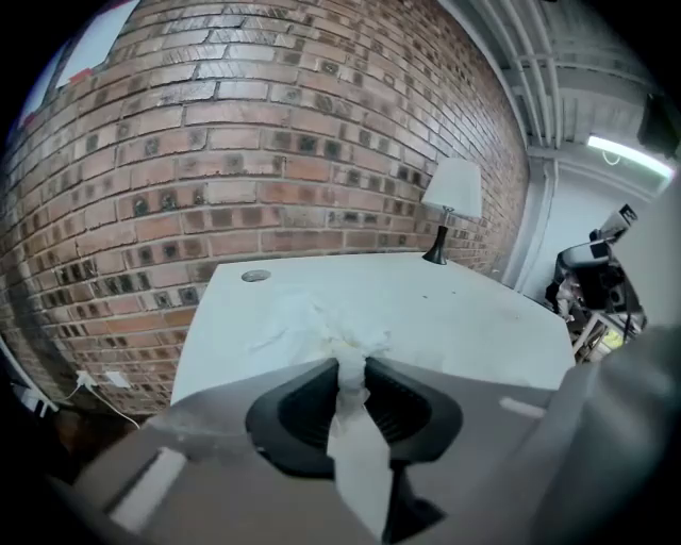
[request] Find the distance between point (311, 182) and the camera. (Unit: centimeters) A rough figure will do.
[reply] 37 cm
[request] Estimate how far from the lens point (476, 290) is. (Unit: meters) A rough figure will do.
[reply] 0.37 m
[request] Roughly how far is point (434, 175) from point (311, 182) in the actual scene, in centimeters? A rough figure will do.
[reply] 41 cm
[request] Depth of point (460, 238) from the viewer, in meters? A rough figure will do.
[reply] 0.85 m
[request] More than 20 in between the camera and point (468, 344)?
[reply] No
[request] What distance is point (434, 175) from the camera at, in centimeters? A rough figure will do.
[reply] 46 cm
